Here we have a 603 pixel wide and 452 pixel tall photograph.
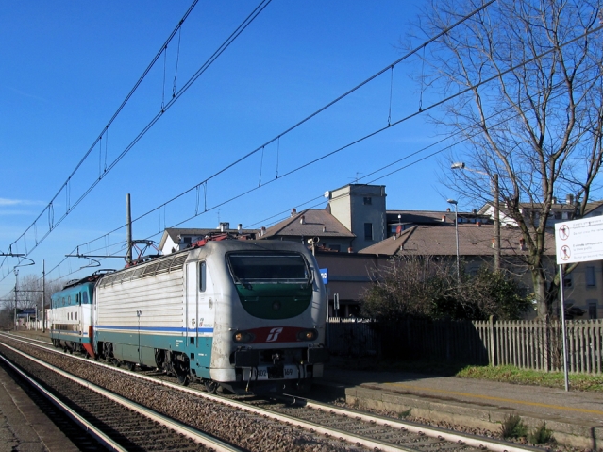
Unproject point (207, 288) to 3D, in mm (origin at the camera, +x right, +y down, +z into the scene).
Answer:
(-1954, 1292, 14201)

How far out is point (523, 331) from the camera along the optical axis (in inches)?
646

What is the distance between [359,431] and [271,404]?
12.9 feet

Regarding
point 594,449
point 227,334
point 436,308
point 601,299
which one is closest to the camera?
point 594,449

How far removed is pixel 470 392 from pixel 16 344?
4999 cm

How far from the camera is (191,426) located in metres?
12.0

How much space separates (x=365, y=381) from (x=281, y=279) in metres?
3.54

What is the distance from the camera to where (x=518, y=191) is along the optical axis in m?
17.5

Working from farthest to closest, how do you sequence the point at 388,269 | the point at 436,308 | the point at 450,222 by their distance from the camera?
the point at 450,222
the point at 388,269
the point at 436,308

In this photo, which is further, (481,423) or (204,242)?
(204,242)

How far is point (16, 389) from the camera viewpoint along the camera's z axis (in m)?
17.7

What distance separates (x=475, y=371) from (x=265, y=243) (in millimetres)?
6289

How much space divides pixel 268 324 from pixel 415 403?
11.2ft

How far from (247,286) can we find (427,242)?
102 ft

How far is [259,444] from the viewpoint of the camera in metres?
9.86

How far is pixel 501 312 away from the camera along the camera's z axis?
71.3 feet

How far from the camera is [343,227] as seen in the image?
65010 millimetres

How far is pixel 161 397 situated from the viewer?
15.6 metres

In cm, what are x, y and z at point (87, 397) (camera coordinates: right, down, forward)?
(-527, 423, 1681)

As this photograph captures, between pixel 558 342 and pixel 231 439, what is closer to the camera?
pixel 231 439

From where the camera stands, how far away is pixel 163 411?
45.8 ft

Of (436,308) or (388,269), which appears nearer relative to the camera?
(436,308)

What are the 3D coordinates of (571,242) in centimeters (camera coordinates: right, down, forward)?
(522, 33, 1326)
